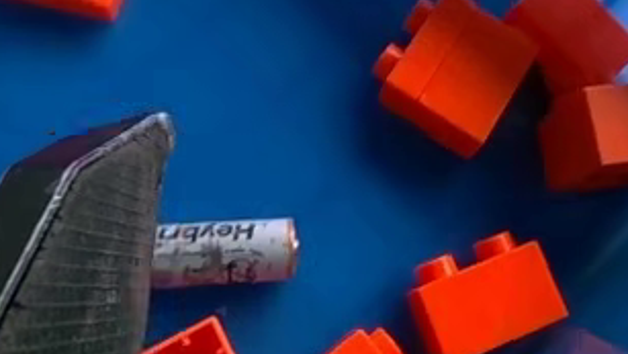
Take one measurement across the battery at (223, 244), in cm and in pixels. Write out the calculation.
Physical size ≈ 1.3 cm
Opposite edges: (223, 221), (225, 282)
Apparent size = √((225 - 223)² + (282 - 221)²) = 61 px
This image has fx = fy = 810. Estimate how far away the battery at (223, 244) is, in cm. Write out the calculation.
Distance = focal length · physical size / apparent size = 810 · 1.3 / 61 = 17.3 cm
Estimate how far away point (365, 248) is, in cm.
19.4
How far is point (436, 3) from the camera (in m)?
0.204
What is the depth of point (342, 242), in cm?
19.4
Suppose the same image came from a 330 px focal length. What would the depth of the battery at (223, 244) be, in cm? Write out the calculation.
Distance = focal length · physical size / apparent size = 330 · 1.3 / 61 = 7.0 cm
